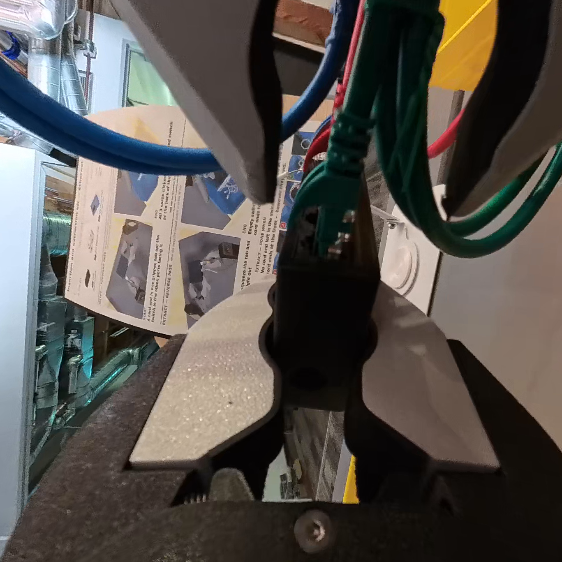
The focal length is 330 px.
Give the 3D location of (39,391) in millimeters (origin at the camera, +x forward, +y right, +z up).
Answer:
(3417, -2247, -1070)

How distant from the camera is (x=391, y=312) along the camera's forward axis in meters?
0.100

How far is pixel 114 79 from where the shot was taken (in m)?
3.756

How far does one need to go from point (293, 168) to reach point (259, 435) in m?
0.367

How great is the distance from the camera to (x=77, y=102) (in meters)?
3.280

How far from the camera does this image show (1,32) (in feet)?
9.727

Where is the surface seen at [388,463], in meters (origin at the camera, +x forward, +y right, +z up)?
(0.064, 0.023, -0.038)

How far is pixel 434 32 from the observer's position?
5.7cm

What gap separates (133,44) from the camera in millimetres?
3802

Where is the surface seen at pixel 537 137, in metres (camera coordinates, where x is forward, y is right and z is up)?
(0.053, 0.044, 0.024)

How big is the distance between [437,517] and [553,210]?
0.299m

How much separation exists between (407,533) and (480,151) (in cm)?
6.6

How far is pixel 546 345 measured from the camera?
23.3 cm

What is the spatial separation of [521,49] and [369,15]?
0.025 m

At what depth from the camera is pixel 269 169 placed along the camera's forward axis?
0.068 m

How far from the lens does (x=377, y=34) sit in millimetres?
58
